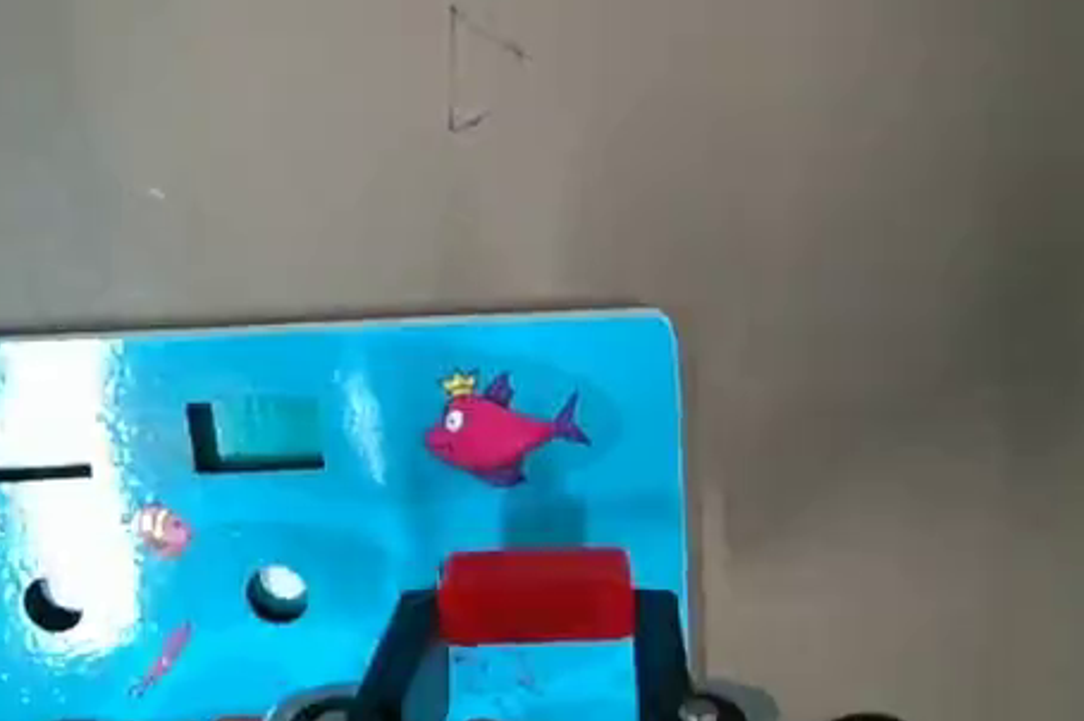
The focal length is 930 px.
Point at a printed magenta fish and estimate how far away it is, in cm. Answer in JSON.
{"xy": [483, 435], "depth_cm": 17.5}
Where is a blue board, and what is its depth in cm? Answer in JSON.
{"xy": [75, 483], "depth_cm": 17.9}
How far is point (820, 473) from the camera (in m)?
0.181
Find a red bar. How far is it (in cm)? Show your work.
Position in the image: (500, 595)
Endpoints: (439, 600), (630, 594)
Span in pixels = √((630 - 439)² + (600 - 594)²) = 191 px
True span ≈ 3.0 cm
Depth = focal length · true span / span in pixels = 930 · 3.0 / 191 = 14.6 cm
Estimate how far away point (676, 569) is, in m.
0.180
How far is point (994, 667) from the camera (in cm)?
18.8
